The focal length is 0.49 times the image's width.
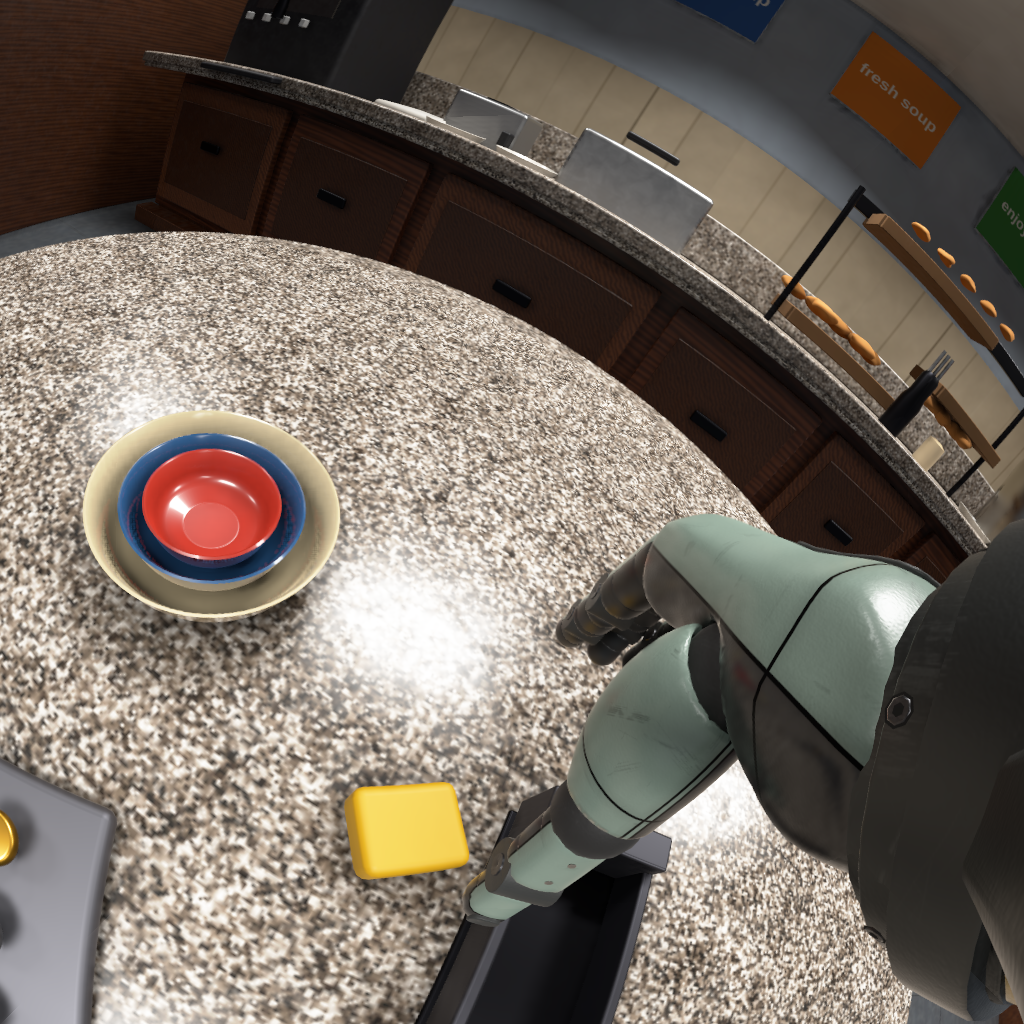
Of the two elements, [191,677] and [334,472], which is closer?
[191,677]

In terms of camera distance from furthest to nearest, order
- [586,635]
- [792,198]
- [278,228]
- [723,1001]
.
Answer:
[792,198] > [278,228] > [723,1001] > [586,635]

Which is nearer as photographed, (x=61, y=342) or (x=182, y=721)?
(x=182, y=721)

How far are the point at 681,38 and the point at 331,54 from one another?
210.0cm

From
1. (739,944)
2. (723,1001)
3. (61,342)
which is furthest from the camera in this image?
(61,342)

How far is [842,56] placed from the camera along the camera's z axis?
1.657 meters

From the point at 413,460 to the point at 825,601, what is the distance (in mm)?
530

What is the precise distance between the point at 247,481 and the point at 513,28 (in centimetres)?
358.8

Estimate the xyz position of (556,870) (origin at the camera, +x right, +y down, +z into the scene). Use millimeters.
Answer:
(10, 84, 98)

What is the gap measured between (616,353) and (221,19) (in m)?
3.272

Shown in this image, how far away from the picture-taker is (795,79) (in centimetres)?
187.8

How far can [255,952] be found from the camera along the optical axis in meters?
0.192

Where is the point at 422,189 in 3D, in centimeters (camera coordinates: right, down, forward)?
(-35.6, -128.2, 170.5)

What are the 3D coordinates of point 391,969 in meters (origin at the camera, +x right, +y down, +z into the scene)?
(-0.076, 0.290, 0.220)

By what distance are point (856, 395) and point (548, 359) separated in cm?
210.5

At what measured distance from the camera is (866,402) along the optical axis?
2132mm

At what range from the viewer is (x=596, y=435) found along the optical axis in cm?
81.5

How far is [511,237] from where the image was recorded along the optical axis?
66.26 inches

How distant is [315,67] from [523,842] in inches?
98.85

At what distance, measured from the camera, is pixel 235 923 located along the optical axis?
19.9cm

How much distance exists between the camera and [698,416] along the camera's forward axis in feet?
5.869

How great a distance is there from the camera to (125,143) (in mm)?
1814
